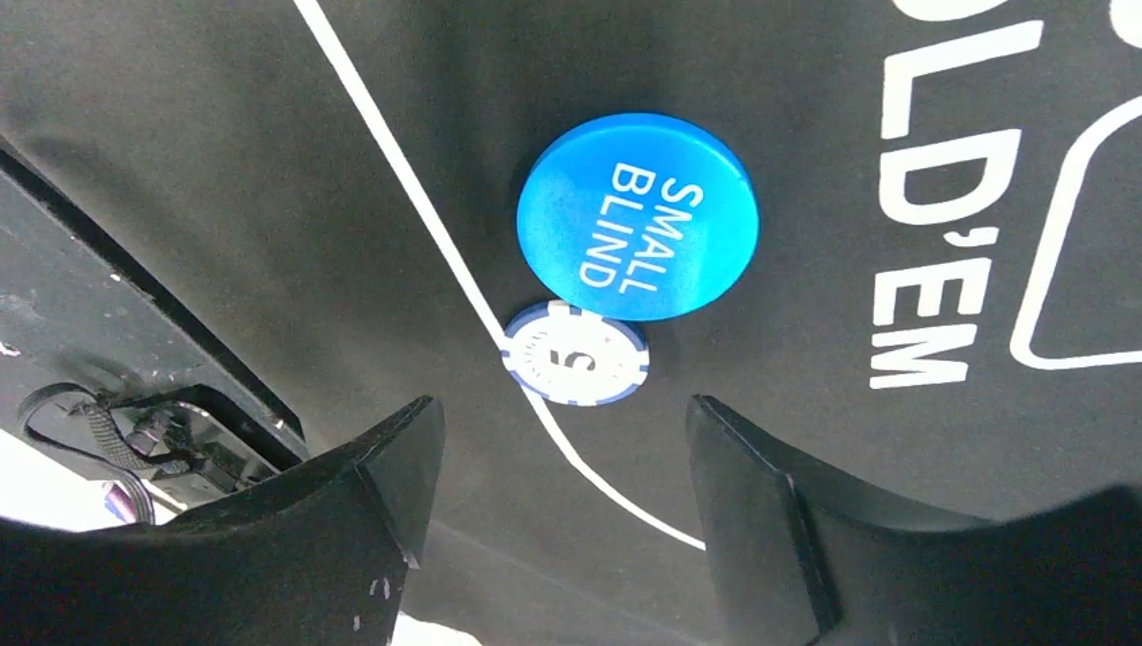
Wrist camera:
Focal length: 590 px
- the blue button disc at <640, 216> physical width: 4.9 centimeters
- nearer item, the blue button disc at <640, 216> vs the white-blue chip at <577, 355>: The blue button disc
